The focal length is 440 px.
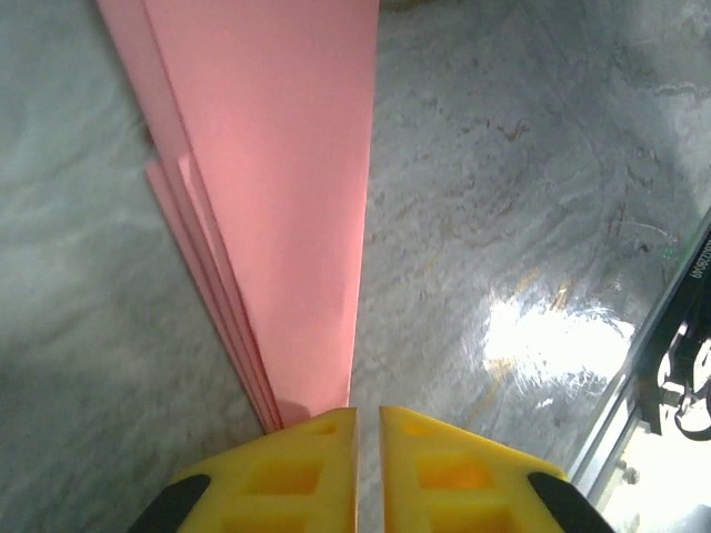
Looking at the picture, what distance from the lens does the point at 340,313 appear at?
0.302ft

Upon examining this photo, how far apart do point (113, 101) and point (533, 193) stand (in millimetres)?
117

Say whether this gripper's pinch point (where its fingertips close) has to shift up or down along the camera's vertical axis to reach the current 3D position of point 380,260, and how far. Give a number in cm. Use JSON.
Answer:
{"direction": "up", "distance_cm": 3.7}

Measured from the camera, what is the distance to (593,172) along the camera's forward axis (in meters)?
0.161

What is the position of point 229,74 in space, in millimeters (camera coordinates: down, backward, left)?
(-30, -68, 21)

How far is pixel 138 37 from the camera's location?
0.198 feet

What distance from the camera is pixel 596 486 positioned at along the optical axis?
22.8 centimetres

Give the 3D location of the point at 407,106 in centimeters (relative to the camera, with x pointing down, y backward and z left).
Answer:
(-3.5, -9.5, -1.0)

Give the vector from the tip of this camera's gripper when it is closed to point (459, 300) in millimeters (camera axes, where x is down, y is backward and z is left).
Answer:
(-26, -27, -26)

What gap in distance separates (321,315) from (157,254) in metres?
0.034

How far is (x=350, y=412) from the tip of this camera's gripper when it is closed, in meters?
0.011

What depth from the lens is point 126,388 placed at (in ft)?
0.222

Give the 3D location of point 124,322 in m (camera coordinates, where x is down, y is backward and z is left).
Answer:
(0.008, -0.066, 0.036)

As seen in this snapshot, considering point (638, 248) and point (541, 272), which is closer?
point (541, 272)

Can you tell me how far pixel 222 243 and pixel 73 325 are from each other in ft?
0.080

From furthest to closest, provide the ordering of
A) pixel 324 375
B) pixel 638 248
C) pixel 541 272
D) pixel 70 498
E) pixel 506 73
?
pixel 638 248 → pixel 541 272 → pixel 506 73 → pixel 324 375 → pixel 70 498

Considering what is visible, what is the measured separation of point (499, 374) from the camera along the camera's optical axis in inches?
5.58

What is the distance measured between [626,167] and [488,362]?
110mm

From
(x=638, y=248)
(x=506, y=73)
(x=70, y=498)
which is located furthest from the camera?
(x=638, y=248)

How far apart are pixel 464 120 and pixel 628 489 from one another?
27.8cm

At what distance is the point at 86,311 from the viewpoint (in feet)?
0.205

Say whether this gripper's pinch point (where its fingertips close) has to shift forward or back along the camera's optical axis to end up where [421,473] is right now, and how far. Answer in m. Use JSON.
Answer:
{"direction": "back", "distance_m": 0.023}

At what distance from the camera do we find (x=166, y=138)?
2.55 inches

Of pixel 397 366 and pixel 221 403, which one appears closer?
pixel 221 403

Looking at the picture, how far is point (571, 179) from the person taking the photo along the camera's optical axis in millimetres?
150

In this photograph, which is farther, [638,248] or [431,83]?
[638,248]
